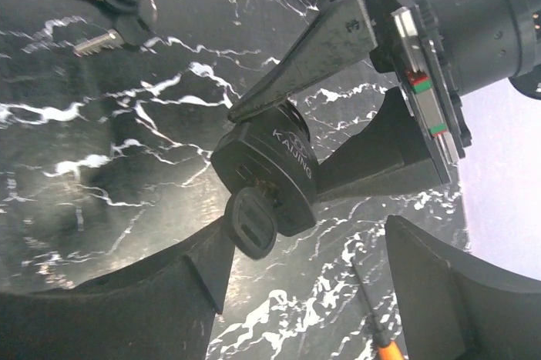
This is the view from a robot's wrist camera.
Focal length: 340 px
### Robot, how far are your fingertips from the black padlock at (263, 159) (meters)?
0.030 meters

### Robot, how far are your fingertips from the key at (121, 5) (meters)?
0.206 meters

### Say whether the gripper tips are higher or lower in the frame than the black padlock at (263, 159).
lower

